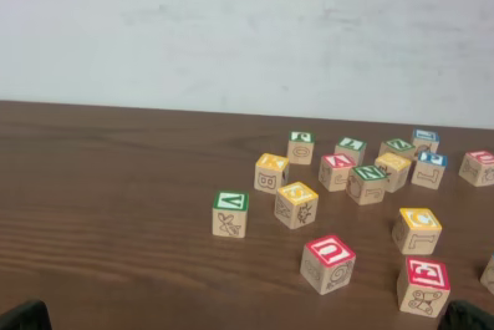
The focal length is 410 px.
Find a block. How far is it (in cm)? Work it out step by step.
Pixel: (329, 255)
Edges: (306, 243), (346, 283)
Size in pixels = √((346 - 306)² + (283 - 243)²) = 57 px
Physical size ≈ 4.5 cm
Distance = focal length · physical size / size in pixels = 410 · 4.5 / 57 = 32.4 cm
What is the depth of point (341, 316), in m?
0.303
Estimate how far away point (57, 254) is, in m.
0.348
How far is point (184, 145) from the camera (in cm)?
53.0
